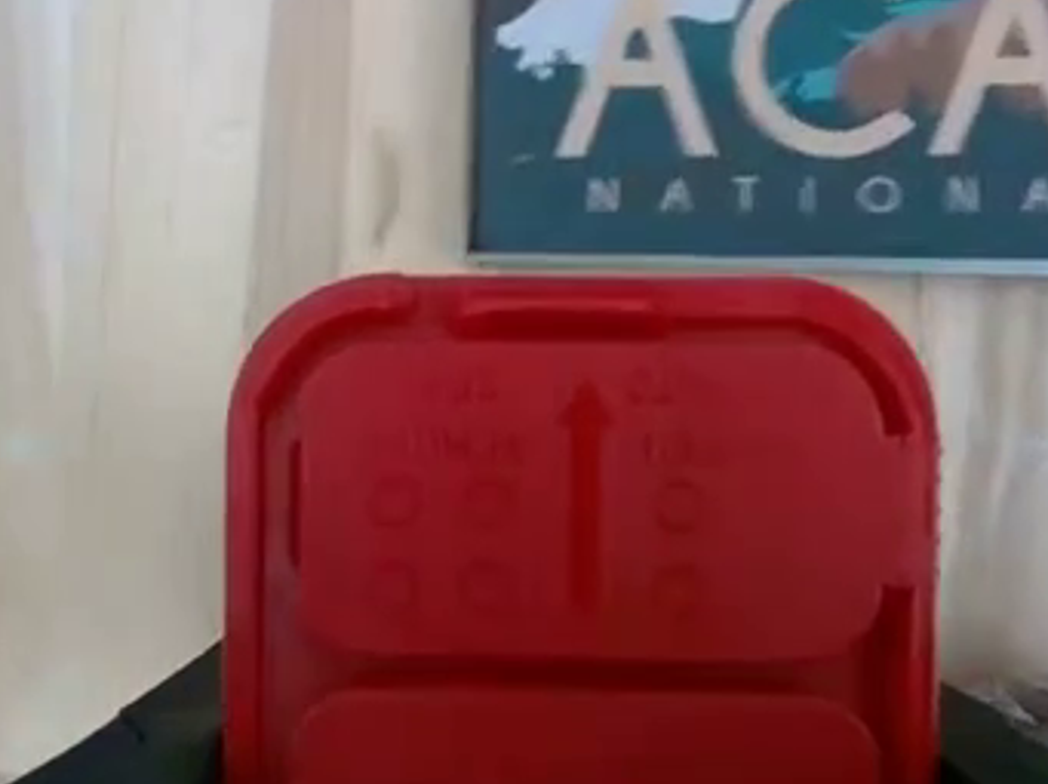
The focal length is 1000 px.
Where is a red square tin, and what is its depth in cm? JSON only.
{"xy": [585, 641], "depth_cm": 6.8}
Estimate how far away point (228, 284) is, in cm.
15.1
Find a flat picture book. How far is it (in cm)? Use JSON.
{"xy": [926, 72], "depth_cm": 13.7}
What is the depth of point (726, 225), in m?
0.141
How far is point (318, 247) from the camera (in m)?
0.150
